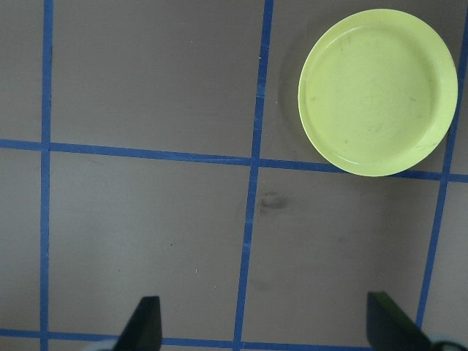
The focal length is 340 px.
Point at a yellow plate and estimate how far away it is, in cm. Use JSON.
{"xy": [379, 91], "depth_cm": 39.4}
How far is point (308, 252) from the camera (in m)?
0.423
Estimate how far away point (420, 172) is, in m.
0.414
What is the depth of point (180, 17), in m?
0.376
